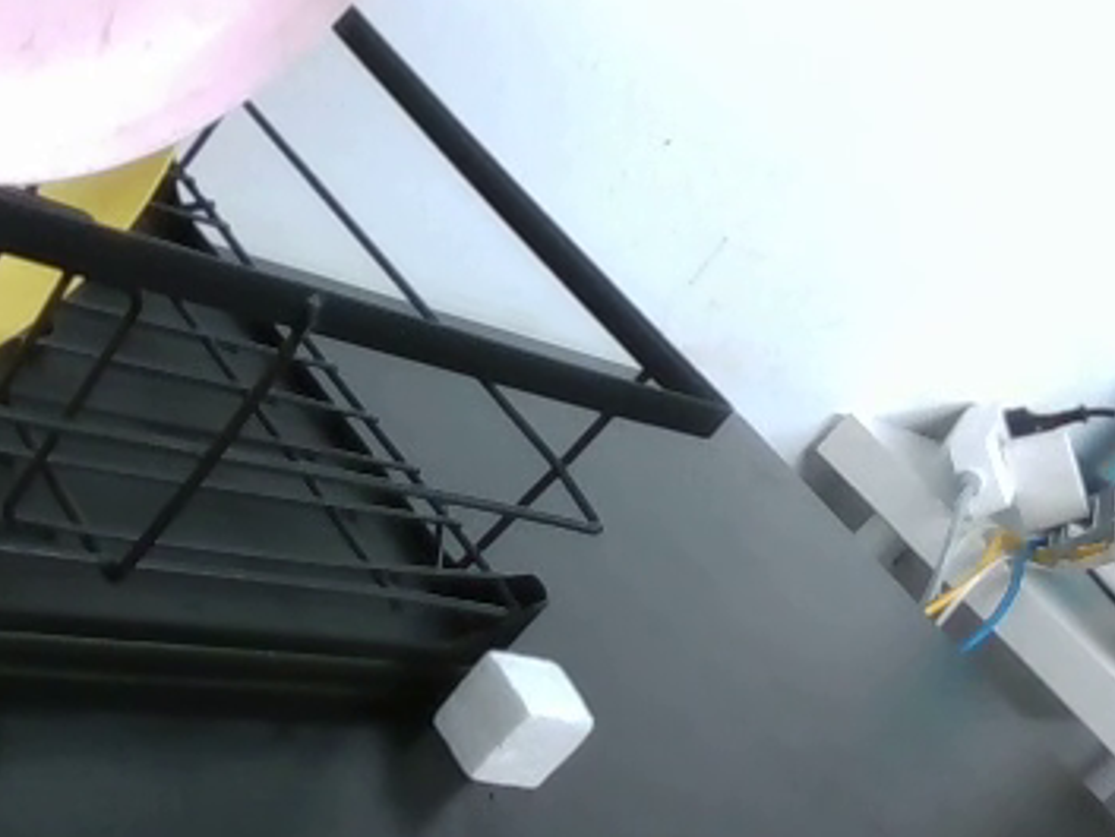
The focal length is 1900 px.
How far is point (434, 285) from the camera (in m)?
1.02
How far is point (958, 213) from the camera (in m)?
1.27
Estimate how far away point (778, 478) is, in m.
1.11
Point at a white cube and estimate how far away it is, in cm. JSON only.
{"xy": [516, 721], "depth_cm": 60.5}
